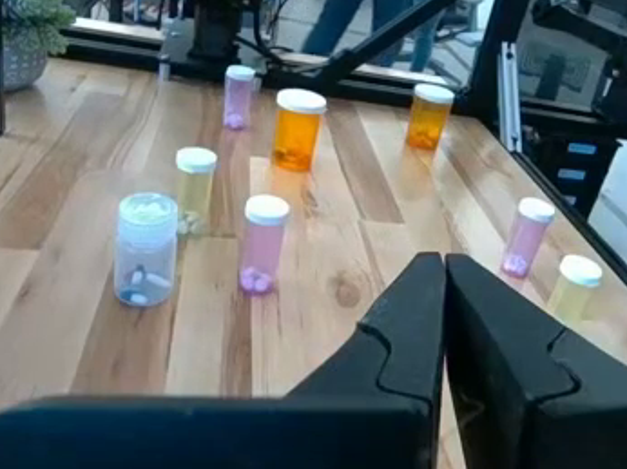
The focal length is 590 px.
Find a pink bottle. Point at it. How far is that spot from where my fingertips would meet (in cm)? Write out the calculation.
Where the fingertips would meet: at (453, 283), depth ≈ 11.0 cm
Pink bottle: at (533, 210), depth ≈ 46.7 cm
Forward = object depth - fingertip depth = 46.7 - 11.0 = 35.7 cm
Right of the fingertips ≈ 9.7 cm
Down from the fingertips ≈ 0.4 cm
Distance = √(forward² + right² + down²) = √(35.7² + 9.7² + 0.4²) = 37.0 cm
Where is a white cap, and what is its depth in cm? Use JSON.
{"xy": [269, 210], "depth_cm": 37.0}
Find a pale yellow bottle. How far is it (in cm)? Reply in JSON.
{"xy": [569, 303], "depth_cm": 40.3}
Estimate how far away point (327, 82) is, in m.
0.777
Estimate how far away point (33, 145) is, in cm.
49.6
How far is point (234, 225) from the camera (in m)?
0.461
